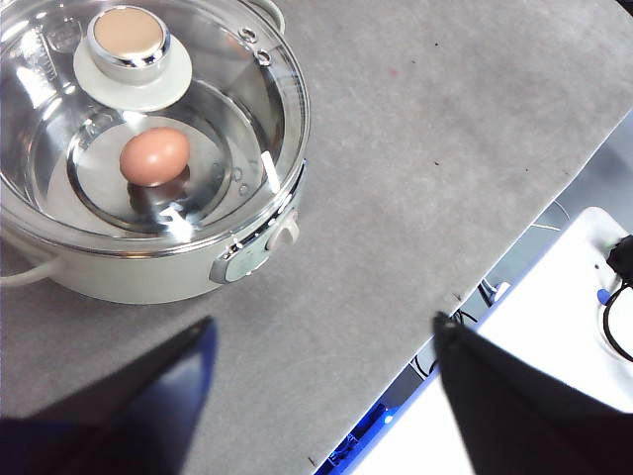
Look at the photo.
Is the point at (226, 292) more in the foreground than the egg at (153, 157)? no
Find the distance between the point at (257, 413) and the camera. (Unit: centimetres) 38.3 centimetres
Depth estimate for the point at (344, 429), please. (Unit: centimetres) 39.2 centimetres
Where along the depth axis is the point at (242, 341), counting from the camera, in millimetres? 401 millimetres
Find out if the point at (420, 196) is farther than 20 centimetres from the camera yes
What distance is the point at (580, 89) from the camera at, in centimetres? 63.0 centimetres
